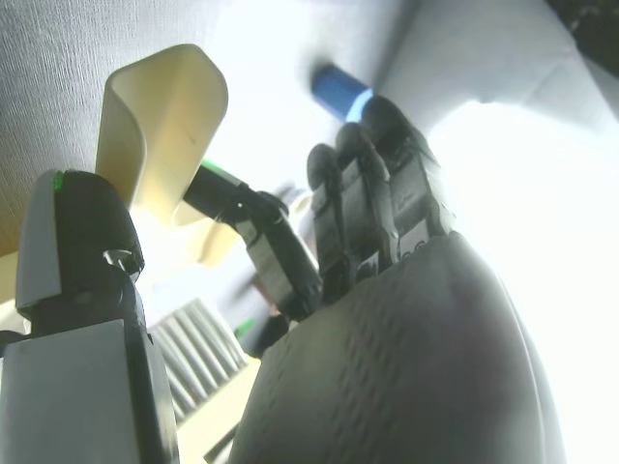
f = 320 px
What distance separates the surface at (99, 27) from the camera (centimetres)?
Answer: 11.2 centimetres
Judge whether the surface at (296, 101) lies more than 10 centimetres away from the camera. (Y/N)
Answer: Y
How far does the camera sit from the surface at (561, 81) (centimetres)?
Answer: 24.9 centimetres
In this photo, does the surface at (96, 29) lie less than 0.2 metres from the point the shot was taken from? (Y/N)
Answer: Y
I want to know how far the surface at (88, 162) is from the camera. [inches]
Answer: 5.7 inches
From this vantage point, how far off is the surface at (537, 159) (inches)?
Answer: 11.5 inches
